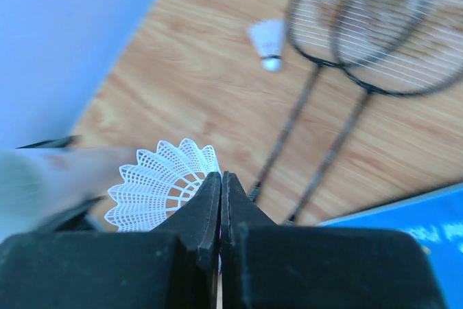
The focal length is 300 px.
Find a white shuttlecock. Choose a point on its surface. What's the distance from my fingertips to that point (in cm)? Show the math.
Where the fingertips would meet: at (208, 178), depth ≈ 14.9 cm
White shuttlecock: at (267, 31), depth ≈ 49.0 cm
Ahead = object depth − fingertip depth = 49.0 − 14.9 = 34.1 cm
Right of the fingertips ≈ 8.3 cm
Down from the fingertips ≈ -20.3 cm
Total distance = √(ahead² + right² + down²) = √(34.1² + 8.3² + (-20.3)²) = 40.5 cm
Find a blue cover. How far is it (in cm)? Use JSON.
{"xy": [457, 219], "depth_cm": 33.6}
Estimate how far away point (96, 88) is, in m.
0.753
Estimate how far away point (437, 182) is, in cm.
37.1
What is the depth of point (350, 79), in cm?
45.0
